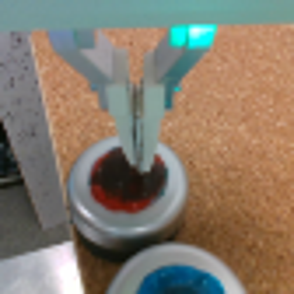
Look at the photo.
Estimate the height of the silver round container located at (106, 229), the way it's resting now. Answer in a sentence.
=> In this pose, the height of the silver round container located at (106, 229) is 4.0 centimetres.
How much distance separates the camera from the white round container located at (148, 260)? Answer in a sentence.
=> The white round container located at (148, 260) appears at a camera distance of 17.2 centimetres.
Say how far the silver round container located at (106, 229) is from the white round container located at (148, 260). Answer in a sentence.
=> As the crow flies, the silver round container located at (106, 229) to the white round container located at (148, 260) is 2.9 centimetres.
